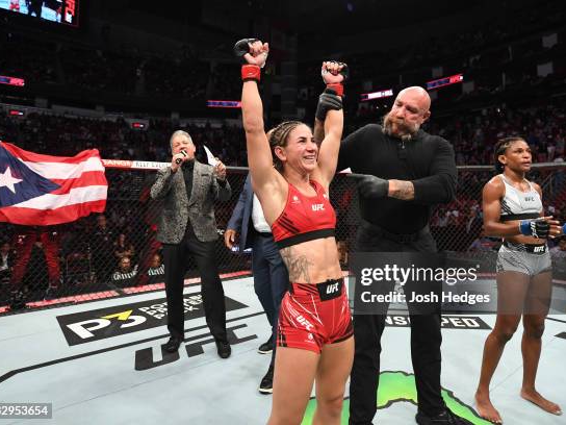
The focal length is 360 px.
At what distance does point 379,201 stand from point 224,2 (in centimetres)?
2269

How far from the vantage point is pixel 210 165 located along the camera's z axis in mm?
3390

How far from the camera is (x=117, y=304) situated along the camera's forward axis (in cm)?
446

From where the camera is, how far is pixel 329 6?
19633mm

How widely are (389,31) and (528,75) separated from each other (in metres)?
9.30

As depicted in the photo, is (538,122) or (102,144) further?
(102,144)

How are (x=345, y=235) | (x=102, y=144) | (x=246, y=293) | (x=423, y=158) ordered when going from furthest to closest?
(x=102, y=144) > (x=345, y=235) > (x=246, y=293) > (x=423, y=158)

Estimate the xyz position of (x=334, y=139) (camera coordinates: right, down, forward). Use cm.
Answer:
(27, -39, 188)

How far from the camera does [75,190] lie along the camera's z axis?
4346 millimetres

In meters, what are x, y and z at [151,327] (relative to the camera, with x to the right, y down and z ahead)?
(-1.38, 1.21, 3.77)

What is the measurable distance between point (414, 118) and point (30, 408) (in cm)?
299

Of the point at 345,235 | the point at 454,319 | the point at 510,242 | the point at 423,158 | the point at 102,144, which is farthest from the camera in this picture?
the point at 102,144

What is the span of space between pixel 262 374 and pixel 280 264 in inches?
35.0

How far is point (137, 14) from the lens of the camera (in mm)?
21355

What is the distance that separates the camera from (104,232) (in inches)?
260

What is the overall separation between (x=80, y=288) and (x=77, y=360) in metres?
2.21

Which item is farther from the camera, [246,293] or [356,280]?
[246,293]

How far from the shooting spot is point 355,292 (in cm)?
203

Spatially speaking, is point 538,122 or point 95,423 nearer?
point 95,423

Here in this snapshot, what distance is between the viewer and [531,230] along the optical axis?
78.5 inches

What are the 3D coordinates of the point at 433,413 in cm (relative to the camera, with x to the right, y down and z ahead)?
(87, 116, 205)

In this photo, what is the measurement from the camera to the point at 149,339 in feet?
11.4

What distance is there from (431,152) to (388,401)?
1649mm
